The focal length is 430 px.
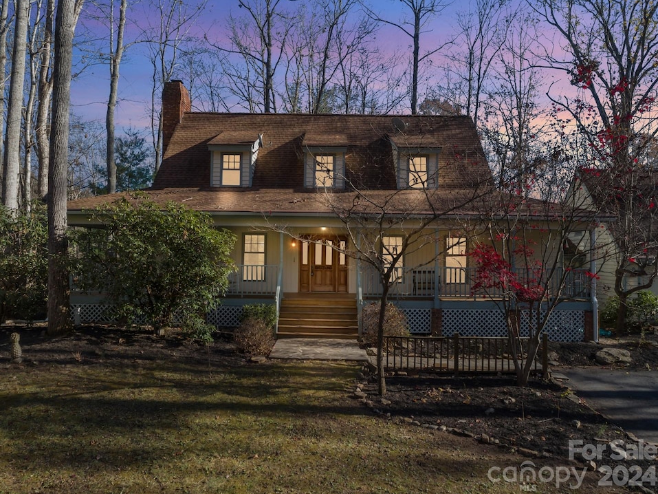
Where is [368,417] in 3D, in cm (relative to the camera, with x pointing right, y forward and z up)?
(61, 686, -267)

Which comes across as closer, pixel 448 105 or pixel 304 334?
pixel 304 334

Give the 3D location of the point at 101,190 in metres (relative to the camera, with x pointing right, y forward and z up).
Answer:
(-15.01, 28.67, 3.75)

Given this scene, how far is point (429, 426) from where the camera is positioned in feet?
21.5

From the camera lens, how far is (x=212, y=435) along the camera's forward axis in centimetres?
605

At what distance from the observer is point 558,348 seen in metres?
11.8

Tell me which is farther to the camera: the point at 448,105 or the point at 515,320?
the point at 448,105

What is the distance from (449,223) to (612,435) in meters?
7.65

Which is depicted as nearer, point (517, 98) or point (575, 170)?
point (575, 170)

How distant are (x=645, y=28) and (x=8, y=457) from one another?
2314 centimetres

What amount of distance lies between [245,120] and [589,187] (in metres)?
13.8

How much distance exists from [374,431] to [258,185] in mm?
11459

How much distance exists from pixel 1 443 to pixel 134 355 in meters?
4.31

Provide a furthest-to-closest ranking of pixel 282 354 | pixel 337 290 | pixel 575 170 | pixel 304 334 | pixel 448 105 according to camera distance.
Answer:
pixel 448 105 → pixel 337 290 → pixel 304 334 → pixel 282 354 → pixel 575 170

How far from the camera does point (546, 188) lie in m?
10.4

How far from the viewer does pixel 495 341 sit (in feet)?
29.6

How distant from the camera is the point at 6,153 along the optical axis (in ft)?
49.2

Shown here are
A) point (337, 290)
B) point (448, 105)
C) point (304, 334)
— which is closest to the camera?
point (304, 334)

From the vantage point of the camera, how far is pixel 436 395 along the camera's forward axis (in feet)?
25.9

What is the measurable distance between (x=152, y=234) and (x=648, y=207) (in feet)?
44.6

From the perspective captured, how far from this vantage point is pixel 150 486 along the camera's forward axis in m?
4.74

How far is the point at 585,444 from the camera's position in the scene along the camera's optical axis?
6.01m

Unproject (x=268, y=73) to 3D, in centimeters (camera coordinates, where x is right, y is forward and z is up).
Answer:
(-372, 2659, 1064)
